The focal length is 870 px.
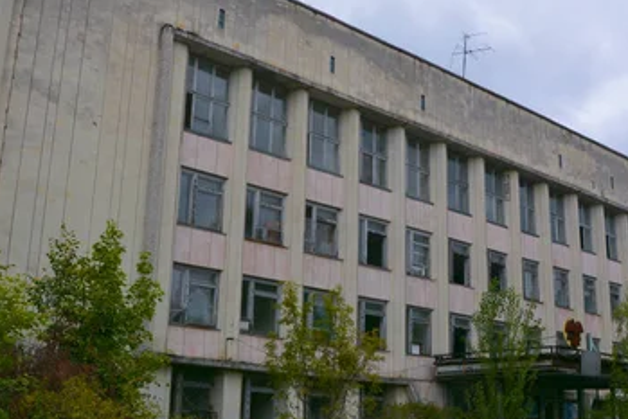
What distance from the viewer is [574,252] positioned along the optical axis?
34663 millimetres

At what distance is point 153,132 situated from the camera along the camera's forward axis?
22.5 metres

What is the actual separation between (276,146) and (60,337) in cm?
1112

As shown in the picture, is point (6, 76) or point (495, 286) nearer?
point (6, 76)

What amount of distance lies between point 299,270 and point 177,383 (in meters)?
4.96

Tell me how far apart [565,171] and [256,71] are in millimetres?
15606

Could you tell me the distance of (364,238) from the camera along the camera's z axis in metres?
27.0

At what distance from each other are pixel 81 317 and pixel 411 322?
1403 centimetres

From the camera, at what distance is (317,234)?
2587 centimetres

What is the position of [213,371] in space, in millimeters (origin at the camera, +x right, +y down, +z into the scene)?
(-2605, 4182, 22551)

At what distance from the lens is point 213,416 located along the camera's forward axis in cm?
2227

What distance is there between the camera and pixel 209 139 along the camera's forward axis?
23719 mm

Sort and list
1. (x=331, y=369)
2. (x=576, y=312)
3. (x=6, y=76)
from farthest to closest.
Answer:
(x=576, y=312), (x=6, y=76), (x=331, y=369)

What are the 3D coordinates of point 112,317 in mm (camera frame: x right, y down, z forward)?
(-3657, 1957, 15796)

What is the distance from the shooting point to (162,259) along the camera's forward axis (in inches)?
859

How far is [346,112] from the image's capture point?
27453mm

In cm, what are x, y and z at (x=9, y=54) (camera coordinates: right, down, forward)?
(-725, -369, 2056)

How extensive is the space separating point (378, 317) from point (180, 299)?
7189 millimetres

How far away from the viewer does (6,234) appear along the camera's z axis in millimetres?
19503

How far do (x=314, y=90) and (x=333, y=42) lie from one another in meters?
1.94

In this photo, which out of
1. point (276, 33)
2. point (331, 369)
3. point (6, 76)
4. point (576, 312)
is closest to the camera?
point (331, 369)

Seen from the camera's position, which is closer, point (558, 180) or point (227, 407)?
point (227, 407)

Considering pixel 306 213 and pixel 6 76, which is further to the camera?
pixel 306 213
